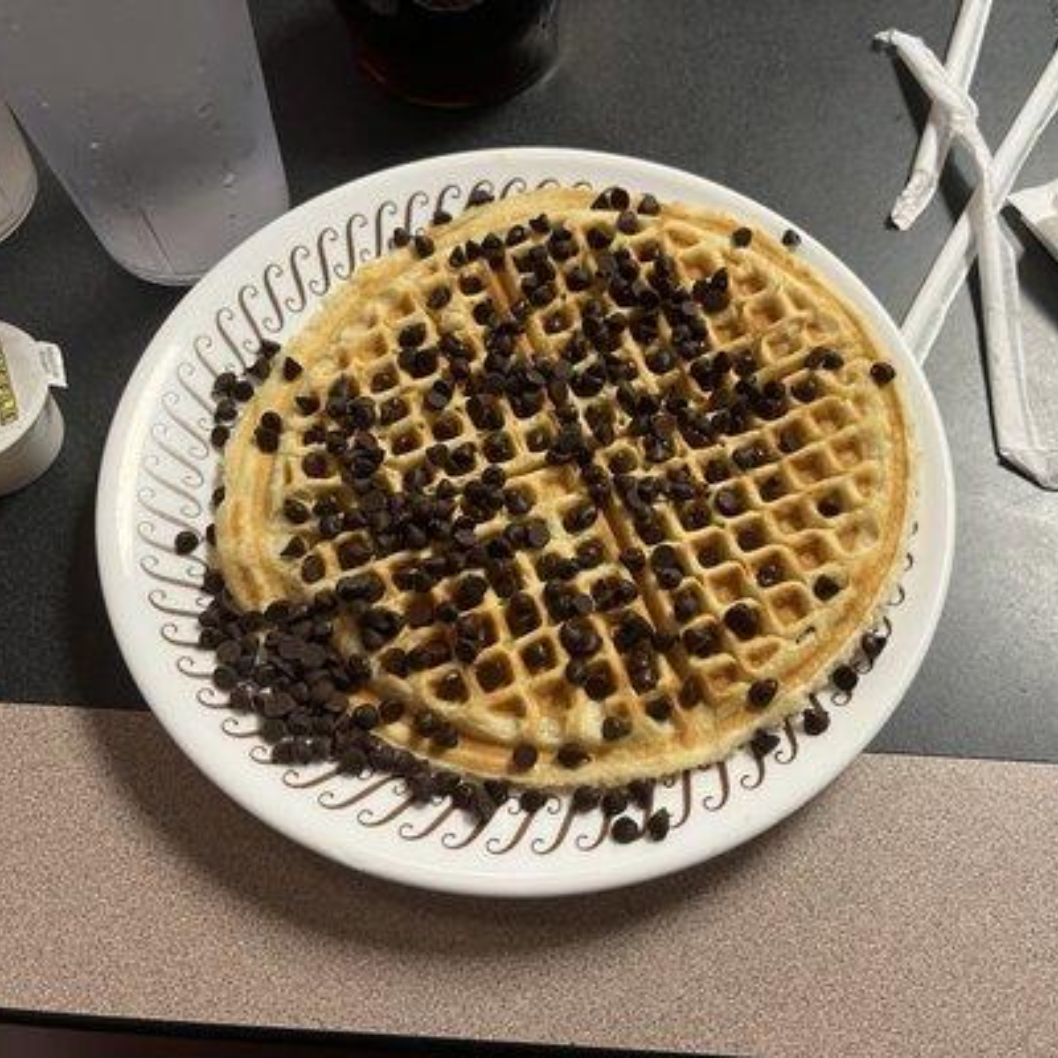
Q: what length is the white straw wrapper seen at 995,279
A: 14 centimetres.
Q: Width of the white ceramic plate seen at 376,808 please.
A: 21 centimetres wide.
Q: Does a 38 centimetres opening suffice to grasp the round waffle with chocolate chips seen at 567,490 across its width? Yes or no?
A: Yes
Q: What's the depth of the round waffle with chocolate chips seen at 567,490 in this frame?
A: Maybe 51 centimetres.
